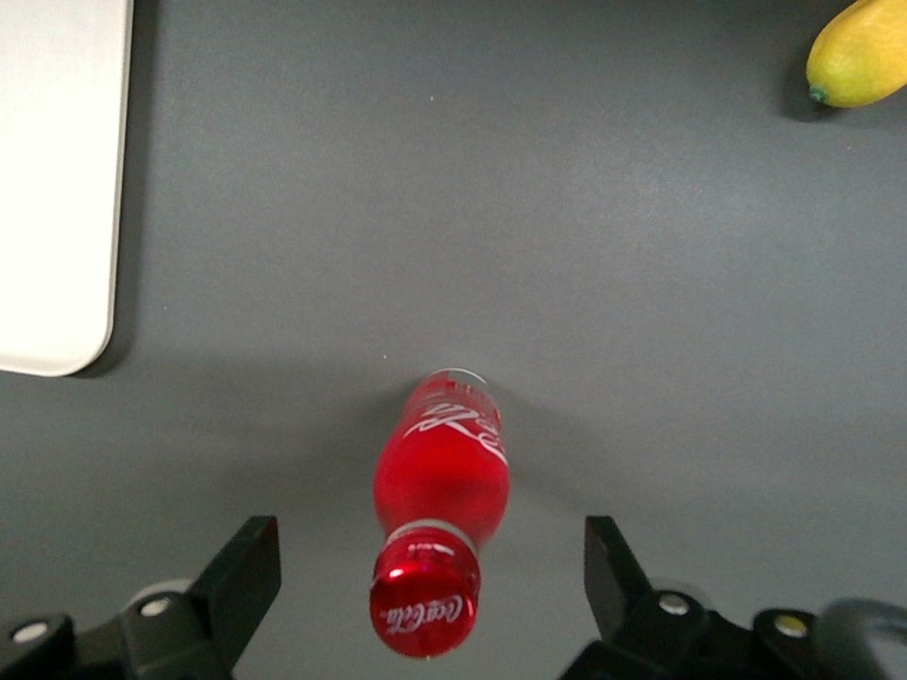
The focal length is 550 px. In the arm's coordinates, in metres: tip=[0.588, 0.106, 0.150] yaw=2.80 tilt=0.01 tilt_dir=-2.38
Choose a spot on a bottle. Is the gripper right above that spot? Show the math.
Bottle: pixel (442, 475)
Spot straight below the gripper: (425, 528)
Gap right in the picture ≈ 0.005 m
Gap up in the picture ≈ 0.007 m
Picture right, in the arm's axes = (cos(yaw), sin(yaw)) = (cos(2.80), sin(2.80)) = (-0.942, 0.335)
Picture up, in the arm's axes = (-sin(yaw), cos(yaw)) = (-0.335, -0.942)
Move = gap right × picture right + gap up × picture up = 0.005 × (-0.942, 0.335) + 0.007 × (-0.335, -0.942) = (-0.007, -0.005) m
Goal = tip + move = (0.588, 0.106) + (-0.007, -0.005) = (0.581, 0.101) m
Length of the move = √((-0.007)² + (-0.005)²) = 0.009 m
Lined up (within 0.02 m)? 0.009 < 0.02, so yes
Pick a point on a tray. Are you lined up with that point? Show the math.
Tray: pixel (58, 186)
Spot straight below the gripper: (425, 528)
Gap right in the picture ≈ -0.204 m
Gap up in the picture ≈ 0.124 m
Picture right, in the arm's axes = (cos(yaw), sin(yaw)) = (cos(2.80), sin(2.80)) = (-0.942, 0.335)
Picture up, in the arm's axes = (-sin(yaw), cos(yaw)) = (-0.335, -0.942)
Move = gap right × picture right + gap up × picture up = -0.204 × (-0.942, 0.335) + 0.124 × (-0.335, -0.942) = (0.151, -0.185) m
Goal = tip + move = (0.588, 0.106) + (0.151, -0.185) = (0.739, -0.079) m
Length of the move = √(0.151² + (-0.185)²) = 0.239 m
Lined up (within 0.02 m)? 0.239 ≥ 0.02, so no
